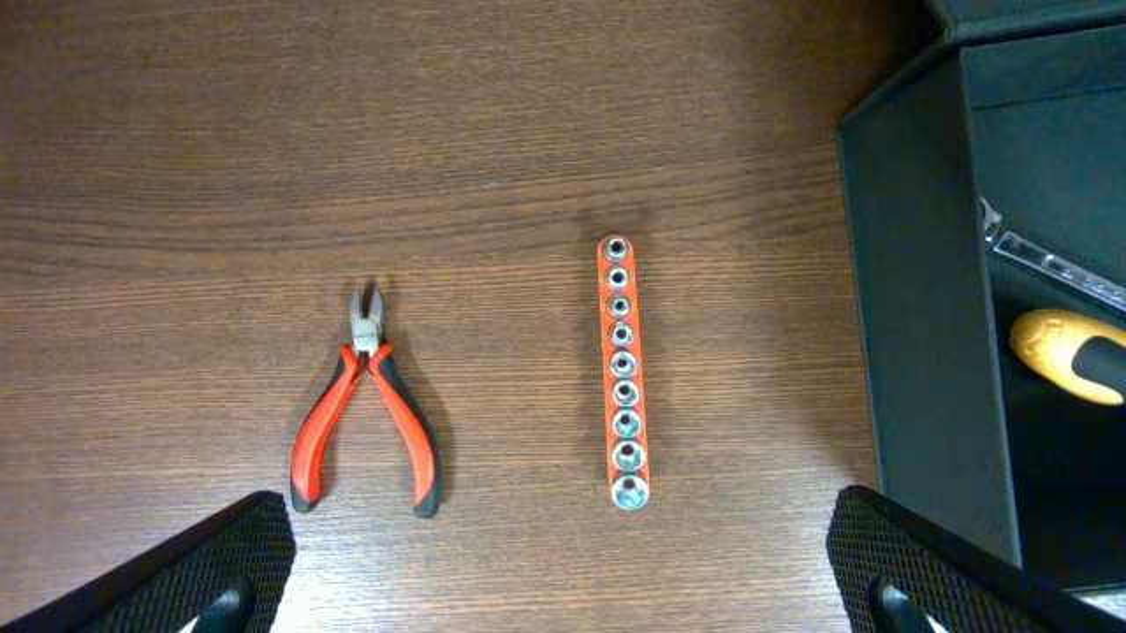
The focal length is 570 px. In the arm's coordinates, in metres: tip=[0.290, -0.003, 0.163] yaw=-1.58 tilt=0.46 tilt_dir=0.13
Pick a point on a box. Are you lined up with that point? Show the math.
Box: pixel (994, 123)
Going straight down, the gripper lands at: (587, 389)
Gap right in the image ≈ 0.182 m
Gap up in the image ≈ 0.122 m
Image right, in the arm's axes = (cos(yaw), sin(yaw)) = (cos(-1.58), sin(-1.58)) = (-0.009, -1.000)
Image up, in the arm's axes = (-sin(yaw), cos(yaw)) = (1.000, -0.009)
Move = gap right × image right + gap up × image up = 0.182 × (-0.009, -1.000) + 0.122 × (1.000, -0.009) = (0.120, -0.183) m
New position = tip + move = (0.290, -0.003) + (0.120, -0.183) = (0.410, -0.186) m
Distance to move = √(0.120² + (-0.183)²) = 0.219 m
Lined up (within 0.02 m)? 0.219 ≥ 0.02, so no
